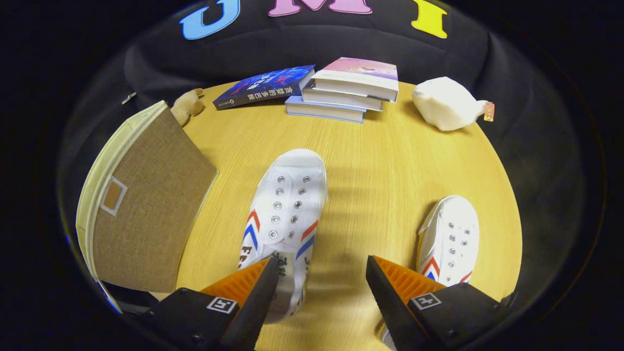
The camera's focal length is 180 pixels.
Q: Which sits in front relative to the camera, the spot at (421, 260) or the dark blue book at pixel (263, 87)?
a) the dark blue book at pixel (263, 87)
b) the spot at (421, 260)
A: b
Q: Calculate the distance from the small tan toy at pixel (187, 106) to the round wooden table at pixel (384, 166).
a) 16 cm
b) 24 cm
c) 39 cm
d) 61 cm
A: d
Q: Say the depth of the small tan toy at pixel (187, 106).
a) 21 cm
b) 44 cm
A: b
Q: In terms of distance from the camera, by what margin does the spot at (346, 94) exceed the spot at (373, 319)?
a) 18 cm
b) 37 cm
c) 8 cm
d) 4 cm
A: a
Q: I'd like the distance from the camera to the spot at (412, 228).
a) 141 cm
b) 37 cm
c) 73 cm
d) 19 cm
A: d
Q: Where along the depth axis is the white plush toy at pixel (446, 103), counting from the camera?
a) 78 cm
b) 25 cm
c) 44 cm
d) 138 cm
A: b
Q: Straight-line distance, the dark blue book at pixel (263, 87) to the spot at (317, 132)?
a) 13 cm
b) 19 cm
c) 27 cm
A: b
